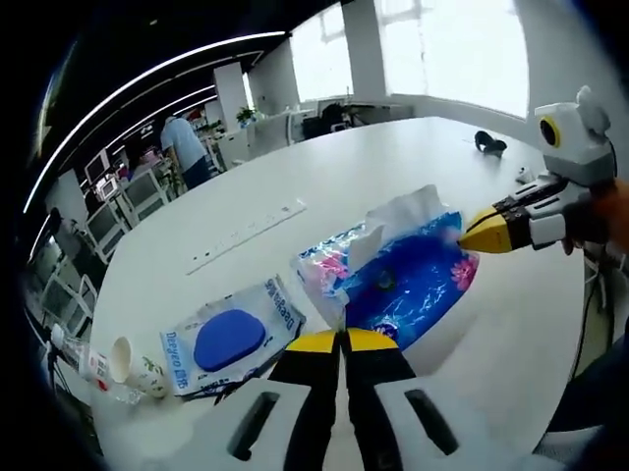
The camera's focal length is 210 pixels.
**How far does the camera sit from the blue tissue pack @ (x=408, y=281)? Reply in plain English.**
The range from the camera to the blue tissue pack @ (x=408, y=281) is 14.5 centimetres.

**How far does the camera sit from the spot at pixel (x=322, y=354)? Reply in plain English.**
The range from the camera to the spot at pixel (x=322, y=354) is 8.3 centimetres.

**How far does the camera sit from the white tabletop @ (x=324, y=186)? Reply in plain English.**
The range from the camera to the white tabletop @ (x=324, y=186) is 51.1 centimetres.

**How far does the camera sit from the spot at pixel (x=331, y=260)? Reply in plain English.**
The range from the camera to the spot at pixel (x=331, y=260) is 13.8 centimetres.

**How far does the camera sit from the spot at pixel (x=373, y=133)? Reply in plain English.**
The range from the camera to the spot at pixel (x=373, y=133) is 90.9 centimetres.

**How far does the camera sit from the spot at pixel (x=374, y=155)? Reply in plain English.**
The range from the camera to the spot at pixel (x=374, y=155) is 65.6 centimetres.

